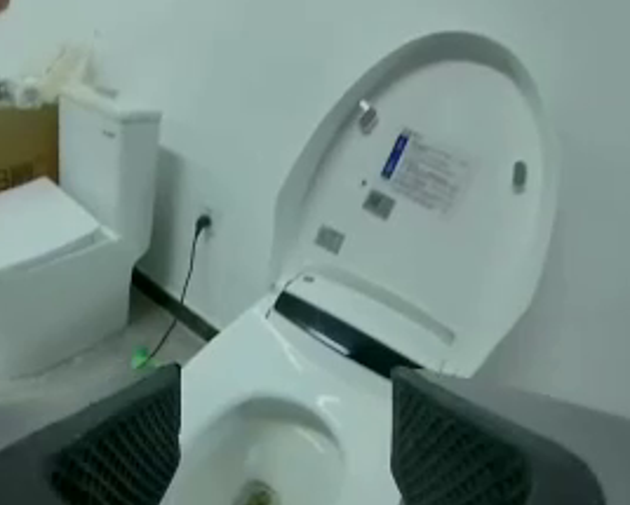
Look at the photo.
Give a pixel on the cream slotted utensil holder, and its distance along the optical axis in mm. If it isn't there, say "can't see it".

can't see it

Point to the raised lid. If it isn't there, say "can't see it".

(443,193)

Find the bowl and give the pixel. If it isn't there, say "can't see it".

(252,489)

